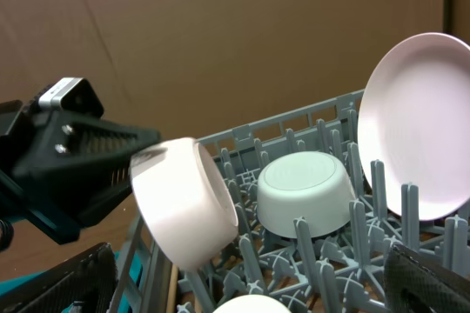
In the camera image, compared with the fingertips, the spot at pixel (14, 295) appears lower.
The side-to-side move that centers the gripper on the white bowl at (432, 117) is 18.7 centimetres right.
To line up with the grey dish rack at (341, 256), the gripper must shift right.
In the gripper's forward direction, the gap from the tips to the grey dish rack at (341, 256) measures 15.3 centimetres.
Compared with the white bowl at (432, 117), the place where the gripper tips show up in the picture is lower.
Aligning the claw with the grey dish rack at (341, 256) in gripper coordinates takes 9.6 centimetres right and 14.8 centimetres down.
